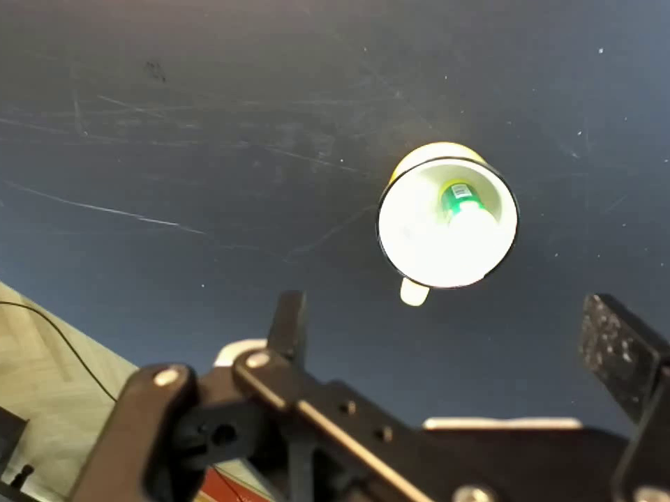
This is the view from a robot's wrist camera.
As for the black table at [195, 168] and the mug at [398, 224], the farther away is the black table.
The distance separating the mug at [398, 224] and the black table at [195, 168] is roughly 19.8 cm.
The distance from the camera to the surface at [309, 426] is 8.8 cm.
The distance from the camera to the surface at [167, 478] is 8.2 cm.
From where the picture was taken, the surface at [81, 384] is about 155.3 cm away.
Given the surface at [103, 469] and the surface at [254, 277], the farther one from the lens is the surface at [254, 277].
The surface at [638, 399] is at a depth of 12.7 cm.
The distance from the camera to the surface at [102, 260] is 49.8 cm.
